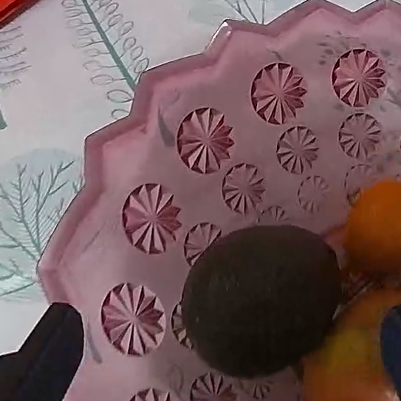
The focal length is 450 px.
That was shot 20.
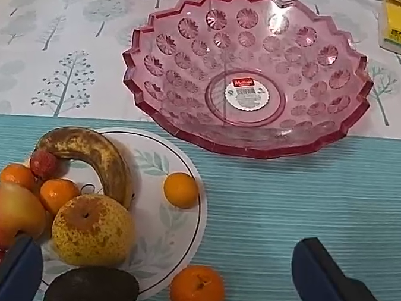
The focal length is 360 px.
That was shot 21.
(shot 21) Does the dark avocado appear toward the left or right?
Left.
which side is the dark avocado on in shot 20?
Right.
